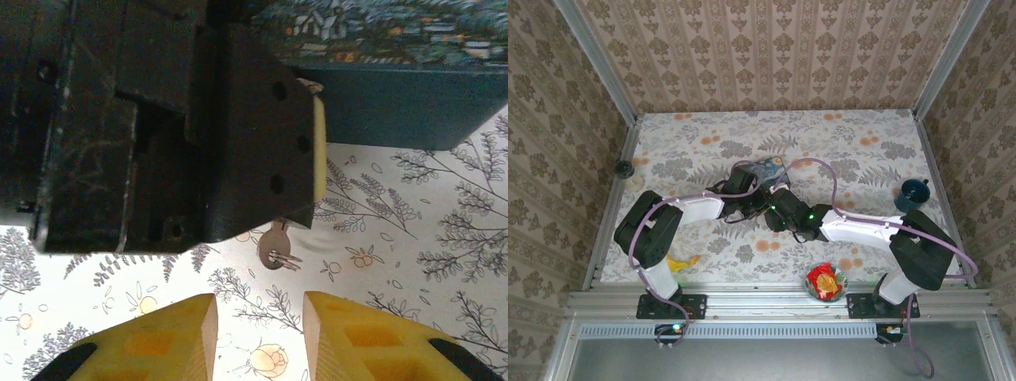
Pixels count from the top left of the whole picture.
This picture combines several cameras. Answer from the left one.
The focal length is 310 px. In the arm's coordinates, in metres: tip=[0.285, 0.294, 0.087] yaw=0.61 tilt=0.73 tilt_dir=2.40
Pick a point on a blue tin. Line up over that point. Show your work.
Blue tin: pixel (381, 95)
Where the gripper would land: (286, 294)
Error right in the image ~ 0.046 m
Error up in the image ~ 0.075 m
Image right, in the arm's axes = (cos(yaw), sin(yaw)) = (cos(0.61), sin(0.61)) = (0.820, 0.573)
Image up, in the arm's axes = (-sin(yaw), cos(yaw)) = (-0.573, 0.820)
Move = error right * image right + error up * image up = 0.046 * (0.820, 0.573) + 0.075 * (-0.573, 0.820) = (-0.005, 0.088) m
New position = tip + move = (0.285, 0.294) + (-0.005, 0.088) = (0.280, 0.382) m
Distance to move = sqrt((-0.005)**2 + 0.088**2) = 0.088 m
Already lined up (within 0.02 m)? 0.088 >= 0.02, so no
